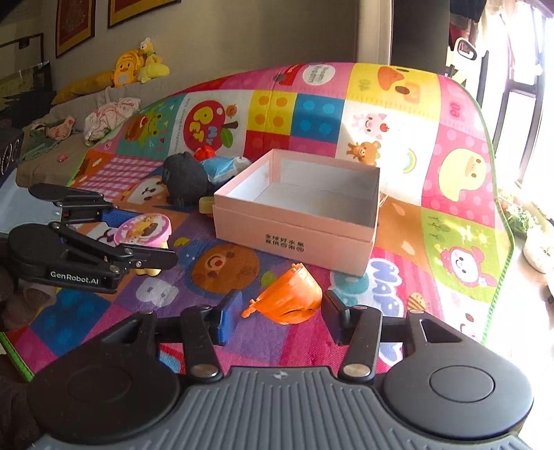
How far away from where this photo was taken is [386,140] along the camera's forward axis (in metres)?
0.47

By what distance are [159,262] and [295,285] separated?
0.409ft

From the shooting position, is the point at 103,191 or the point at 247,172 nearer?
the point at 247,172

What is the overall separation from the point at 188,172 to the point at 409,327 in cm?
38.6

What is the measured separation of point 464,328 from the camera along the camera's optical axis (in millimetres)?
284

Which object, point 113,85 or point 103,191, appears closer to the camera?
point 103,191

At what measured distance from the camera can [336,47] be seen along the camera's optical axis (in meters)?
1.03

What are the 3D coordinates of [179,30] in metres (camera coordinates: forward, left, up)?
(1.113, 0.607, 1.229)

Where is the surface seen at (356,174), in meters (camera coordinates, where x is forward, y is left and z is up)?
(0.426, -0.132, 0.101)

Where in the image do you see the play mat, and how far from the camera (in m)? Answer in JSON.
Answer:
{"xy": [449, 173], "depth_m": 0.454}

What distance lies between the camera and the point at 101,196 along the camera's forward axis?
218 millimetres

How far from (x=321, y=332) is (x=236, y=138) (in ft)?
1.52

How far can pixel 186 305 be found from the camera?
0.26 meters

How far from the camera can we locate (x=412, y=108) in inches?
16.84

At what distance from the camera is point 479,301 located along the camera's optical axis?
334mm

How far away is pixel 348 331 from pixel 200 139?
0.58 metres

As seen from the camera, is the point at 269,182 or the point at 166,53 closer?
the point at 269,182

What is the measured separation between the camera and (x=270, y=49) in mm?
1116
